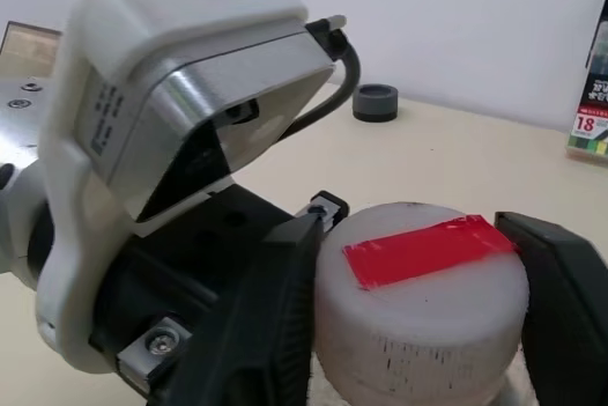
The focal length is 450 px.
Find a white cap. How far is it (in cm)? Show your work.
Location: (417, 352)
Edges: (316, 315), (524, 315)
Apparent span = 524 - 316 = 208 px
Actual span ≈ 3.7 cm
Distance from the camera = focal length · actual span / apparent span = 450 · 3.7 / 208 = 8.0 cm
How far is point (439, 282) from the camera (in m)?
0.080
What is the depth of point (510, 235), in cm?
9.3
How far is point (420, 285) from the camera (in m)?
0.079
